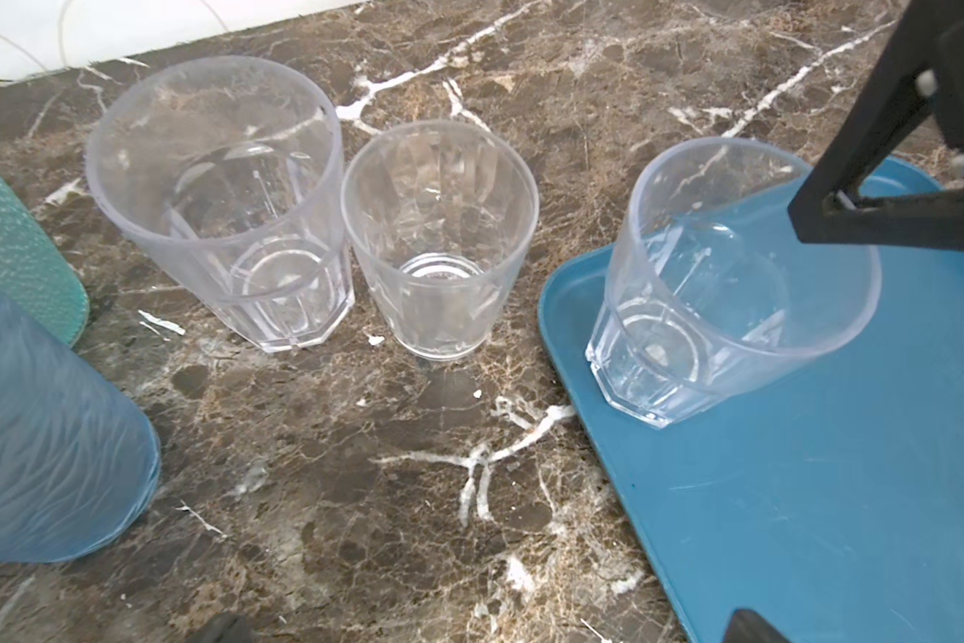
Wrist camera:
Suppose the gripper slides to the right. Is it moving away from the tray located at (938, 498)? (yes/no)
No
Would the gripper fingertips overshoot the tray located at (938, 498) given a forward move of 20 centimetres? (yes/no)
Yes
